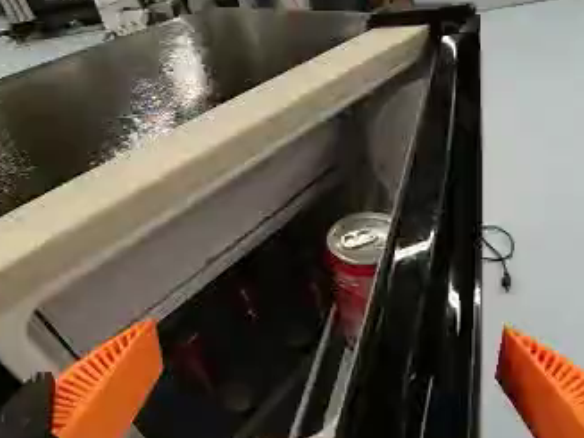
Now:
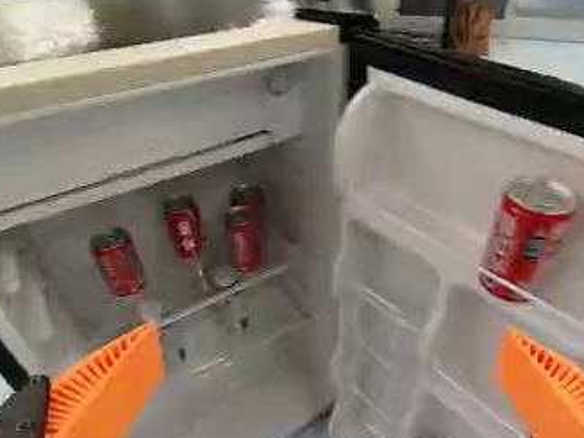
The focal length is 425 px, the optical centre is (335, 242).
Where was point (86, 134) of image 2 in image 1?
[183, 222]
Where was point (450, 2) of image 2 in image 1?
out of view
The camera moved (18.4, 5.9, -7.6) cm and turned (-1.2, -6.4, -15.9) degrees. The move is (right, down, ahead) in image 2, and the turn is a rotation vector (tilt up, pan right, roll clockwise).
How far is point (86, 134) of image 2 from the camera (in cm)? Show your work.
Same point in image 1: (183, 222)
Lens distortion: small
With the camera's turn undone = (183, 222) rotated by (1.2, 6.4, 15.9) degrees = (246, 181)
Parallax in x = 246 − 86 = 160 px
Pixels from centre = 246 − 335 = -89 px
Depth = (focal length × move right − pixels from centre × move ahead) / parallax = (425 × 18.4 − (-89) × (-7.6)) / 160 = (7820 − 676.4) / 160 = 7143.6 / 160 = 44.6 cm
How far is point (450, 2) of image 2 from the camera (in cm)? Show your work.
Same point in image 1: out of view, so can't triangulate
Depth by eye ≈ 292.6 cm
